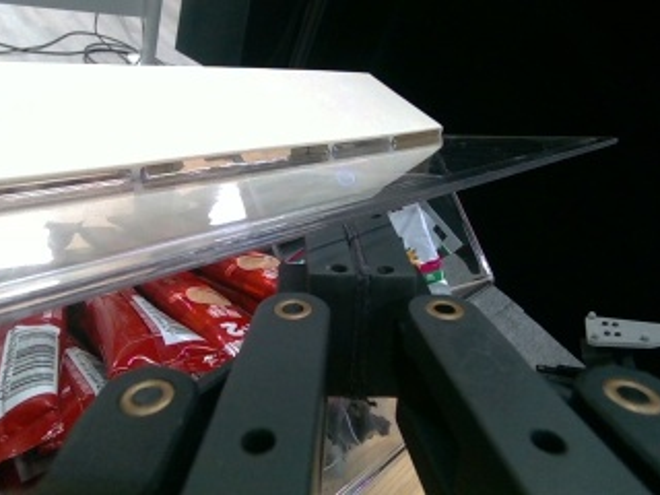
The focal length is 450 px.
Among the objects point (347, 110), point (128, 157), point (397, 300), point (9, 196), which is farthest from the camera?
point (347, 110)

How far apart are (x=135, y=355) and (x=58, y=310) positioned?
40mm

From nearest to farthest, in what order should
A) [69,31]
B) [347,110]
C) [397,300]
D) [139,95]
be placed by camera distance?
1. [397,300]
2. [139,95]
3. [347,110]
4. [69,31]

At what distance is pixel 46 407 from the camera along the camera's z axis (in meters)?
0.083

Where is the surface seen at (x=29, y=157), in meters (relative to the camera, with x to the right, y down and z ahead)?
(-0.085, -0.025, 0.122)

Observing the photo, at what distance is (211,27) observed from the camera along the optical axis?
1.944 metres

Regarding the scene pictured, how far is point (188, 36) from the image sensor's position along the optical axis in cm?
206.8

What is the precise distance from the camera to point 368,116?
0.231m

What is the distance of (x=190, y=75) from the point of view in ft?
0.630

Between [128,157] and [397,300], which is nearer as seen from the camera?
[397,300]

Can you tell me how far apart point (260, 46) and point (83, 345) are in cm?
188.7

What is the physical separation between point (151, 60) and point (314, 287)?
7.391 feet

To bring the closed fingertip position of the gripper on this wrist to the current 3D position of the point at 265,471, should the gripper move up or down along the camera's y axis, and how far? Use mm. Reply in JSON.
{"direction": "down", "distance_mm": 22}

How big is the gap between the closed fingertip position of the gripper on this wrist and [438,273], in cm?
14.0

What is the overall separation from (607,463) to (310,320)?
1.67 inches

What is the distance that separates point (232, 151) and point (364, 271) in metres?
0.096

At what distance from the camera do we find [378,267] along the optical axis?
0.090 metres

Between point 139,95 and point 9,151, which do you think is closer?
point 9,151

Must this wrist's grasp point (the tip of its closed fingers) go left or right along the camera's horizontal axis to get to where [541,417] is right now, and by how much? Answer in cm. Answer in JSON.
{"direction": "right", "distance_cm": 1.9}

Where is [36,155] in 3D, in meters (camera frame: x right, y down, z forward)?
(-0.084, -0.026, 0.124)

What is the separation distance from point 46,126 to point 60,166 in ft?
0.073

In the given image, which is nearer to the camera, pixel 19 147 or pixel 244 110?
pixel 19 147

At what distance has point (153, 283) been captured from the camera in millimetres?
147

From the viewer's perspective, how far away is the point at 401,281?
8.6cm

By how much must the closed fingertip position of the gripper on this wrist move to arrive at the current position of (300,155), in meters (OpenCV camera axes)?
(-0.019, -0.041, 0.080)

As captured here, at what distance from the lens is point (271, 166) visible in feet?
0.596

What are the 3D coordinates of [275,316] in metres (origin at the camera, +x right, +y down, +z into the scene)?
(-0.009, 0.011, 0.074)
